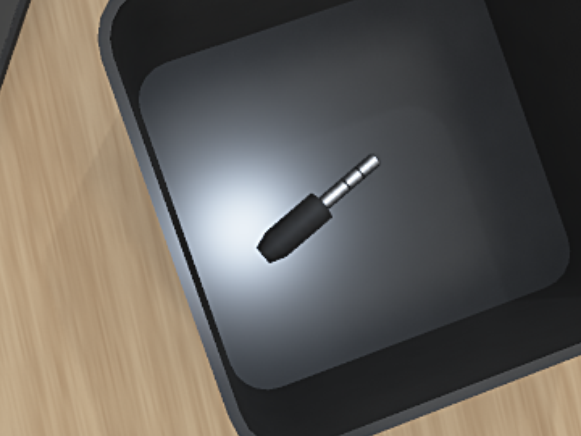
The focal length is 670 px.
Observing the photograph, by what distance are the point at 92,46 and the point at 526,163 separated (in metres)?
0.190

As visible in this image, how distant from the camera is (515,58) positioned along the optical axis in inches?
11.30

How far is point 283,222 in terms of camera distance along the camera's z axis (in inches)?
10.61

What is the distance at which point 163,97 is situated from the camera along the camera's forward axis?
276 millimetres

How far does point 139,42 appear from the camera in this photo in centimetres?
23.5

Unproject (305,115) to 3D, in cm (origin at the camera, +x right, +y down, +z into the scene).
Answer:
(0.6, -4.3, 28.4)

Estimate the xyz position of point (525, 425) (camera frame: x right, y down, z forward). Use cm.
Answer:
(10.1, 8.9, 29.3)

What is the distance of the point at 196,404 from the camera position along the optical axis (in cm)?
27.6

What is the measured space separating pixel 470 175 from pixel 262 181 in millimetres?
89

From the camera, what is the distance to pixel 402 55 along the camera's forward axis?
0.290m

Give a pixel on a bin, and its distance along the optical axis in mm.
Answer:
(467,199), 291 mm

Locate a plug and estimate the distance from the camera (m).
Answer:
[310,213], 0.269 m

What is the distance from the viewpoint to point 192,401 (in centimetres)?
27.6

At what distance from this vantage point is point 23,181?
0.271 m
